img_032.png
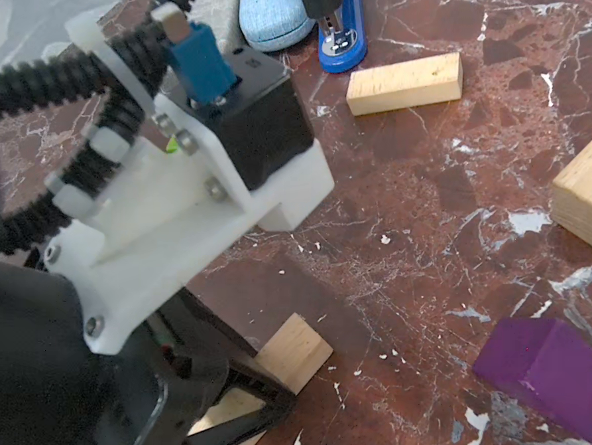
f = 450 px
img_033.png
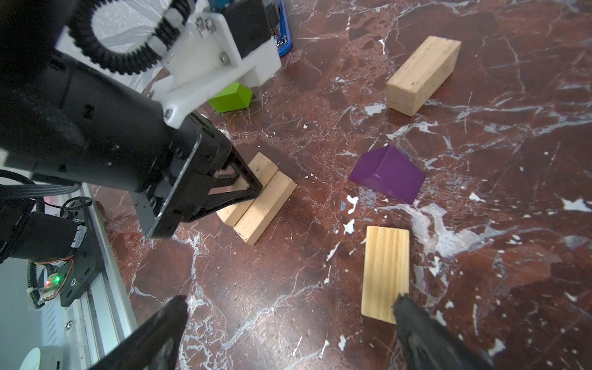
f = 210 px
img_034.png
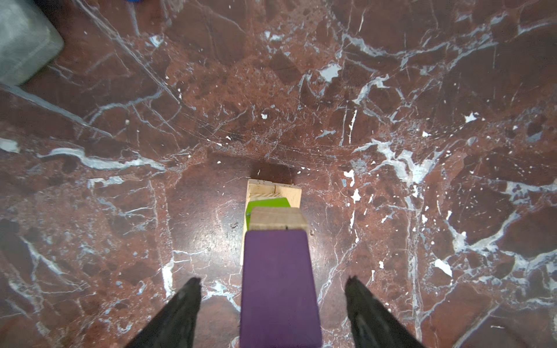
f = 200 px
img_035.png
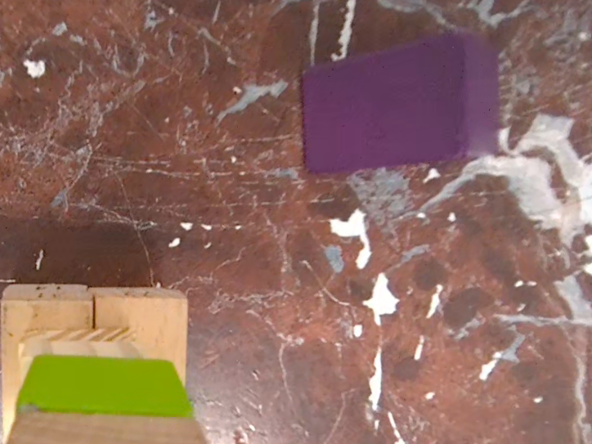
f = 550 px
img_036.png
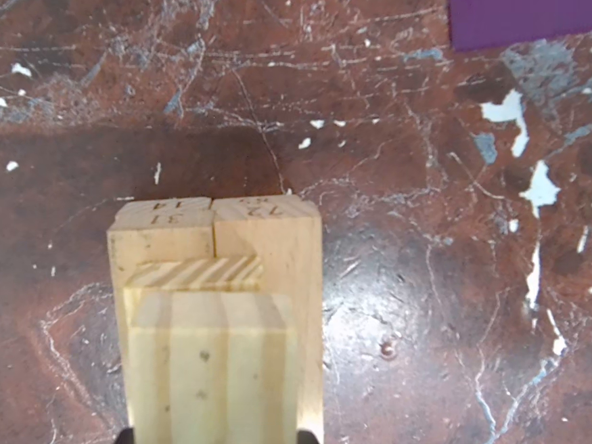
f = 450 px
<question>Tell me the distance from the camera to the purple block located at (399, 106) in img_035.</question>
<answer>Roughly 17.3 cm.</answer>
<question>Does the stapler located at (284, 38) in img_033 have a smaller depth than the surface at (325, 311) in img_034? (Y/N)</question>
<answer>N.</answer>
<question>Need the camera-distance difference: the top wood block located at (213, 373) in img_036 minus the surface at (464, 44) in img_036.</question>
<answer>Roughly -4.7 cm.</answer>
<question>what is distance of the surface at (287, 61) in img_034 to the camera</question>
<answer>Roughly 19.6 cm.</answer>
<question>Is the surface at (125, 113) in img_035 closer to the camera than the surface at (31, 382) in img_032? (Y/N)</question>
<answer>N.</answer>
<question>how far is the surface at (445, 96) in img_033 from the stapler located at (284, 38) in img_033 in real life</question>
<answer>Roughly 25.0 cm.</answer>
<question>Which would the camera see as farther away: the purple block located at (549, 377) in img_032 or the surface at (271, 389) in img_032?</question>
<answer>The surface at (271, 389) in img_032.</answer>
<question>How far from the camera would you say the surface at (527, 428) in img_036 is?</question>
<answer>Roughly 16.2 cm.</answer>
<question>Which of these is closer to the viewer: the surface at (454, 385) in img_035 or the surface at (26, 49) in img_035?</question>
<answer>The surface at (26, 49) in img_035.</answer>
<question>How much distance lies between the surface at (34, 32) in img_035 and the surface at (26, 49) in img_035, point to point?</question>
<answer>Roughly 0.5 cm.</answer>
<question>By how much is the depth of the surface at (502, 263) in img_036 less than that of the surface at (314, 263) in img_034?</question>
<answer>7.6 cm.</answer>
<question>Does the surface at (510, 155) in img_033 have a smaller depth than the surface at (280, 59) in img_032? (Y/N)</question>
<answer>Y.</answer>
